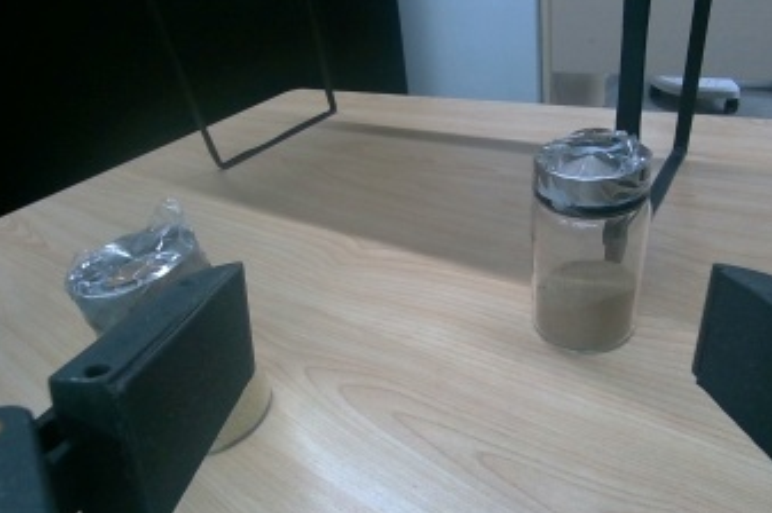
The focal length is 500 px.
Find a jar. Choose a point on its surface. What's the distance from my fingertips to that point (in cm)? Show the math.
Where the fingertips would meet: pixel (467, 279), depth ≈ 11.2 cm
Jar: pixel (592, 166), depth ≈ 25.6 cm
Ahead = object depth - fingertip depth = 25.6 - 11.2 = 14.4 cm
Right of the fingertips ≈ 7.5 cm
Down from the fingertips ≈ -5.0 cm
Straight-line distance = sqrt(ahead^2 + right^2 + down^2) = sqrt(14.4^2 + 7.5^2 + (-5.0)^2) = 17.0 cm
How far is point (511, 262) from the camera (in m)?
0.40
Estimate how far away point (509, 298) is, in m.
0.37
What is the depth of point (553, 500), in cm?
23.7
